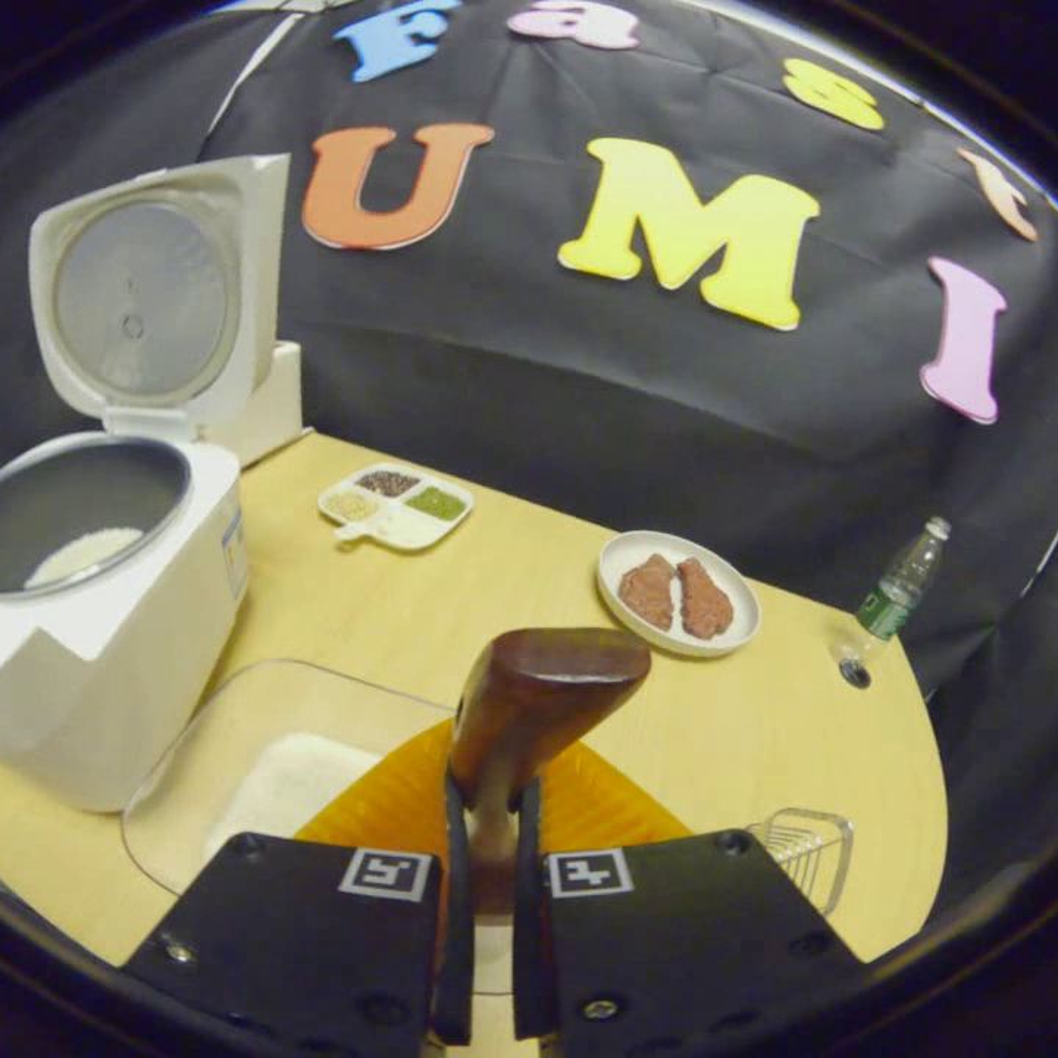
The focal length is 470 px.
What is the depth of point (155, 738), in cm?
20.6
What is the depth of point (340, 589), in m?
0.430
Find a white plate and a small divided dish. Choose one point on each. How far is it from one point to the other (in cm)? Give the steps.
White plate: at (629, 548), depth: about 55.8 cm
Small divided dish: at (419, 504), depth: about 56.6 cm
Gap across the image: about 26.2 cm
Depth gap = 56.6 - 55.8 = 0.8 cm
Total distance = sqrt(gap across the image^2 + depth gap^2) = sqrt(26.2^2 + 0.8^2) = 26.2 cm
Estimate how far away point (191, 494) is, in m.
0.253
